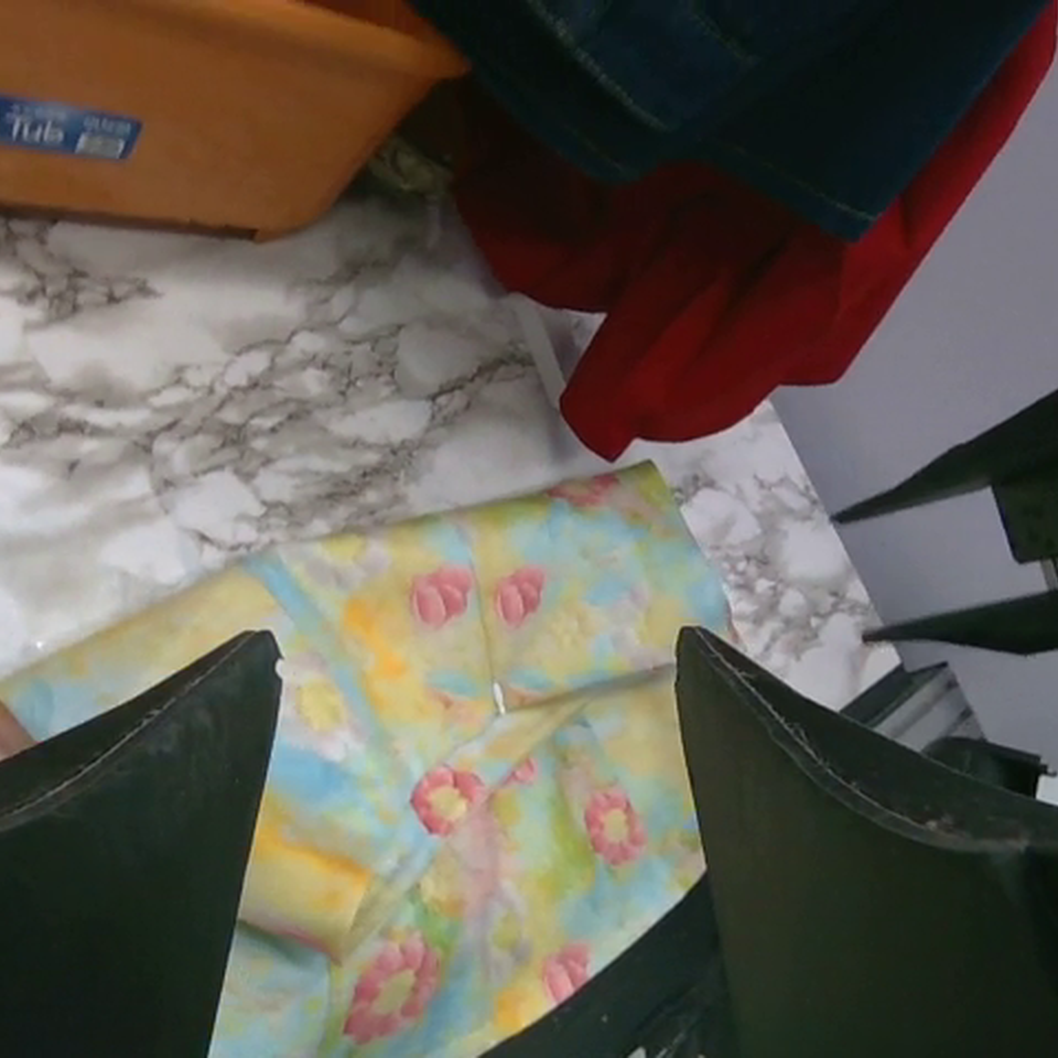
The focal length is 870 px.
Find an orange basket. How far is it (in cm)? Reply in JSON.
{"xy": [166, 111], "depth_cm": 35.9}
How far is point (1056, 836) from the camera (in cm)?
6.1
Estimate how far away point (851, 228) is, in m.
0.376
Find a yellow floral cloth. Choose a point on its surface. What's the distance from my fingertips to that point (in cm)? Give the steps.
Where the fingertips would meet: at (475, 648), depth ≈ 14.9 cm
Yellow floral cloth: at (479, 827), depth ≈ 40.6 cm
Ahead = object depth - fingertip depth = 40.6 - 14.9 = 25.7 cm
Right of the fingertips ≈ -0.9 cm
Down from the fingertips ≈ 11.7 cm
Total distance = √(ahead² + right² + down²) = √(25.7² + (-0.9)² + 11.7²) = 28.3 cm
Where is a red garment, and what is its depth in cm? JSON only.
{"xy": [730, 303], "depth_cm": 45.3}
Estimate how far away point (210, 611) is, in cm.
34.9
